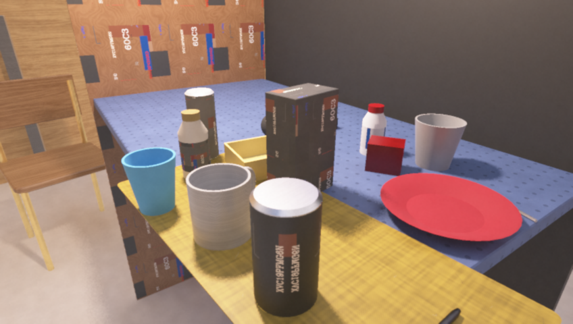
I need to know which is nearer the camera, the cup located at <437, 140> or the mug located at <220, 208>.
mug
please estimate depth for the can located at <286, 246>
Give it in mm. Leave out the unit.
291
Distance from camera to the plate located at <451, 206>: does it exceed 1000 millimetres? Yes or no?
no
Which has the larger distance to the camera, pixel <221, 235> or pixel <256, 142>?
pixel <256, 142>
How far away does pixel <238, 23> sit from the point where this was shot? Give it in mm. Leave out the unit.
1335
